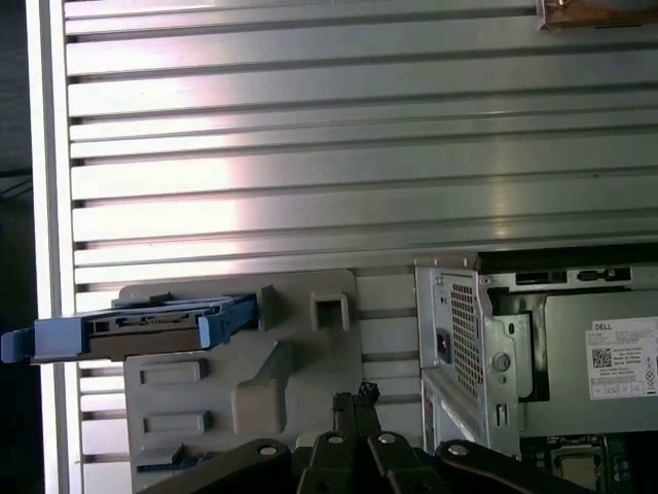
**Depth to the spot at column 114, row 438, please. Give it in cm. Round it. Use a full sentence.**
The spot at column 114, row 438 lies at roughly 38 centimetres from the camera.

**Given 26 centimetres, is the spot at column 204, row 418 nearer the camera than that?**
No

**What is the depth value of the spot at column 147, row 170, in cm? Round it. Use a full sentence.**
Along the camera's viewing axis, the spot at column 147, row 170 is 38 centimetres out.

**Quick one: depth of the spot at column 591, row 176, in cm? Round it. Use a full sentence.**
The image puts the spot at column 591, row 176 at a depth of 38 centimetres.

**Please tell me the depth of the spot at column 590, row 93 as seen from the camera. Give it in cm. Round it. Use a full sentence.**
The spot at column 590, row 93 appears at a camera distance of 38 centimetres.

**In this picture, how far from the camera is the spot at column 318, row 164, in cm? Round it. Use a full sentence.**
By my estimate, the spot at column 318, row 164 is 38 centimetres from the camera.

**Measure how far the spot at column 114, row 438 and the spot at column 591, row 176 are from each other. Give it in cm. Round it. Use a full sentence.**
The Euclidean distance from the spot at column 114, row 438 to the spot at column 591, row 176 measures 51 centimetres.

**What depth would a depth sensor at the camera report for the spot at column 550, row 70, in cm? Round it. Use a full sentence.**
The estimated depth of the spot at column 550, row 70 from the camera is 38 centimetres.

